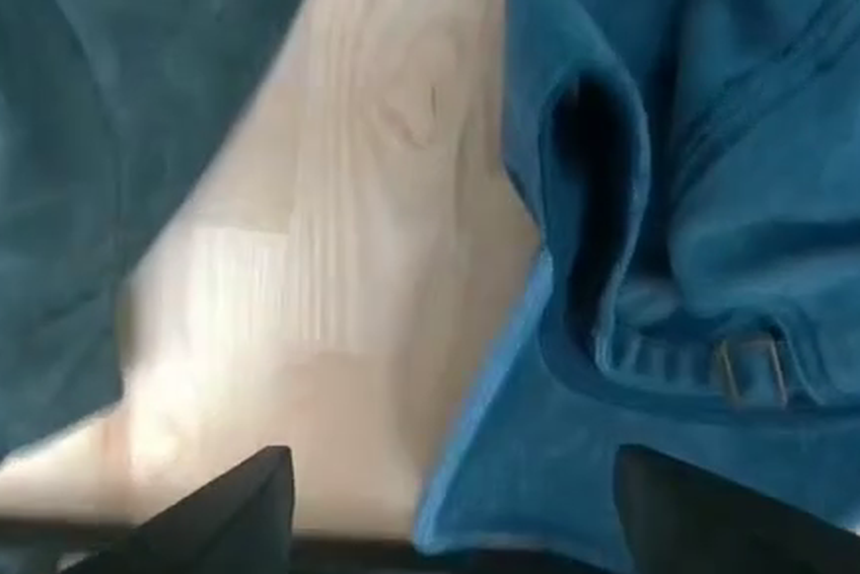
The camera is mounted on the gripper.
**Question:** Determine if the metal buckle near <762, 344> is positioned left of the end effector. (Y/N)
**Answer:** N

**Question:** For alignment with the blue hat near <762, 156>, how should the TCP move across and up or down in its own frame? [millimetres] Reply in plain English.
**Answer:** The gripper should go 89 millimeters right and 47 millimeters up.

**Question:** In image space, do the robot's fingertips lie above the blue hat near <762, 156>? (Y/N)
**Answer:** N.

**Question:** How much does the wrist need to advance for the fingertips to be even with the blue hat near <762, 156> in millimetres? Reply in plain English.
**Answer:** Roughly 79 millimeters.

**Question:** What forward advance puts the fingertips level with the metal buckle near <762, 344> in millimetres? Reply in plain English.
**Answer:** About 101 millimeters.

